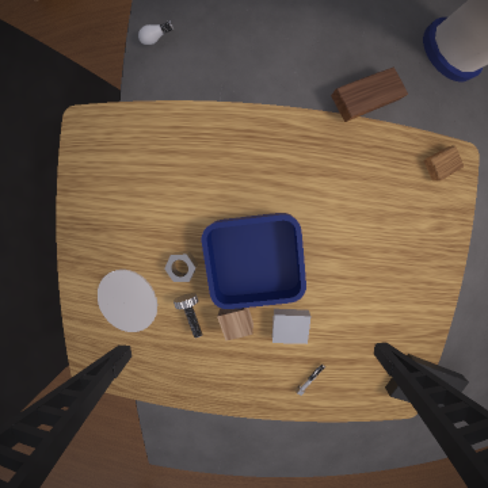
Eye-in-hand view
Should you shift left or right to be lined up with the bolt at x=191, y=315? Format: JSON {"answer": "left"}
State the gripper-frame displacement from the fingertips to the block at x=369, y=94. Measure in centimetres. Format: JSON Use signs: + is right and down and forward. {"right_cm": 12.6, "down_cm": -18.0, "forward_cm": 19.3}
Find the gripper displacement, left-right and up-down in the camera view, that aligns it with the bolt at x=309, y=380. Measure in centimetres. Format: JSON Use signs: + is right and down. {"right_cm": 7.6, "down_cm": 16.5}
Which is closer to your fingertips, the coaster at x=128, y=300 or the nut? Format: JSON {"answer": "nut"}
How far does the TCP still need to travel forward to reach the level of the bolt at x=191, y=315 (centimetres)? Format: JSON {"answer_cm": 21.8}
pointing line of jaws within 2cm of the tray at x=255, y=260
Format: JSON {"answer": true}
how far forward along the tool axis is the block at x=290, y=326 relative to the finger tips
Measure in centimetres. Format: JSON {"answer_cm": 21.2}
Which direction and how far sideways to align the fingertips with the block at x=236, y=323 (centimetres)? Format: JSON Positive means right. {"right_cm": -1.7}
